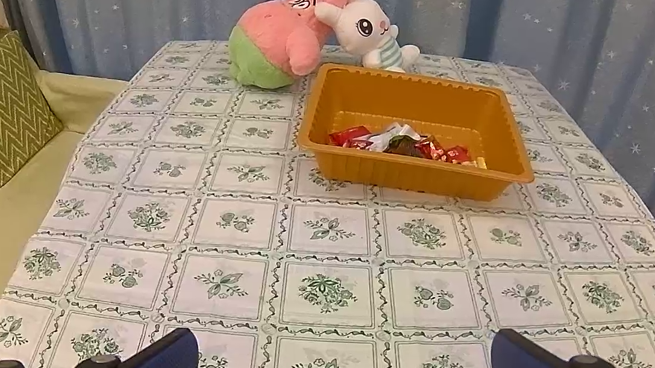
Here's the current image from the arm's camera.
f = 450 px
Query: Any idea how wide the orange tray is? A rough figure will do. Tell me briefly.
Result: The width of the orange tray is 27 cm.
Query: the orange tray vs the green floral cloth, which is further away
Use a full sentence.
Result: Of the orange tray and the green floral cloth, the more distant from the viewpoint is the orange tray.
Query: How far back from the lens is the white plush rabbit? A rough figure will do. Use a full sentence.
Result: The range from the camera to the white plush rabbit is 65 cm.
